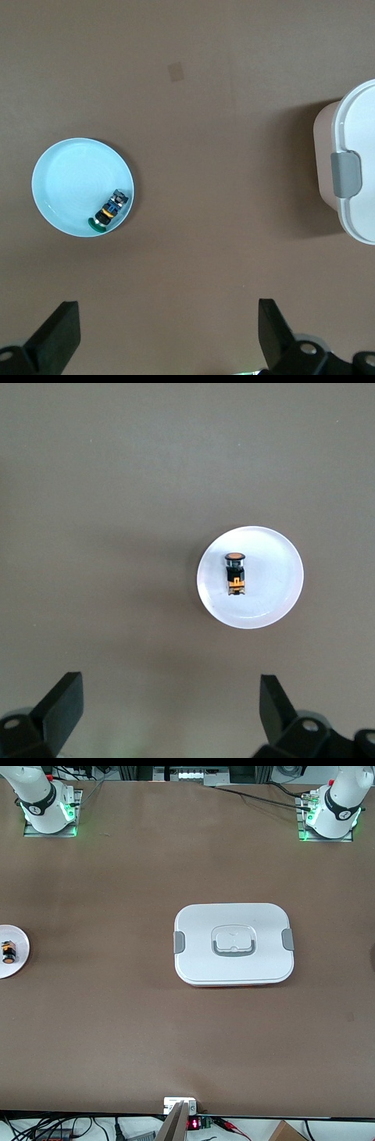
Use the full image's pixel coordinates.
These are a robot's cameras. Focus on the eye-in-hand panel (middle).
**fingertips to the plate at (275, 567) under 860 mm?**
Yes.

